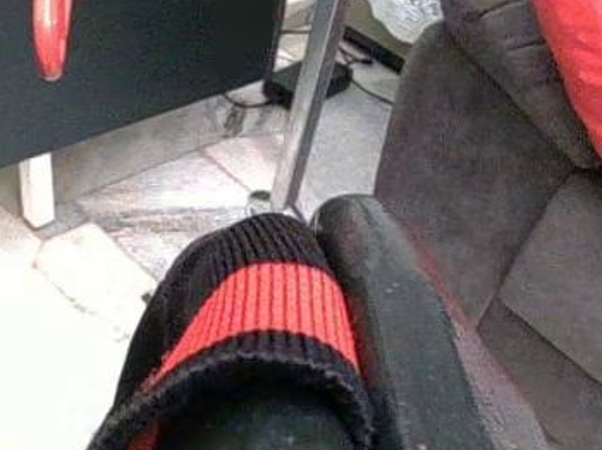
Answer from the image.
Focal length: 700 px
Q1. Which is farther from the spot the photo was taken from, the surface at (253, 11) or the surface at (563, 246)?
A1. The surface at (253, 11).

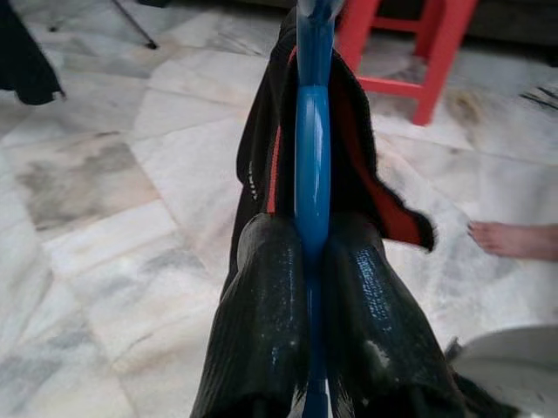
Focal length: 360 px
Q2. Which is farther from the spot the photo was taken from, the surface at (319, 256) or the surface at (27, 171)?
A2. The surface at (27, 171).

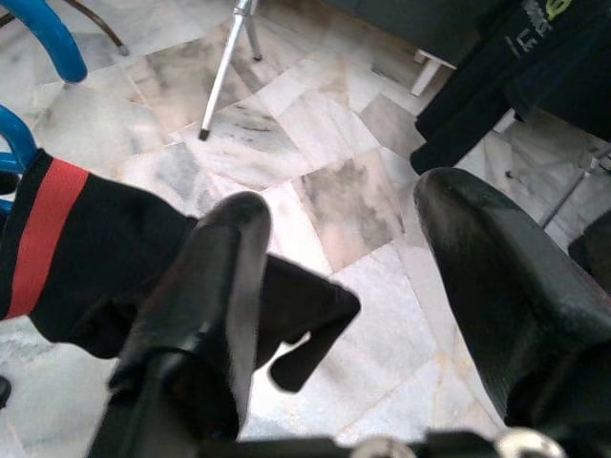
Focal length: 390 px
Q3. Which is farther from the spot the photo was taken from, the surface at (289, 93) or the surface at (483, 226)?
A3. The surface at (289, 93).

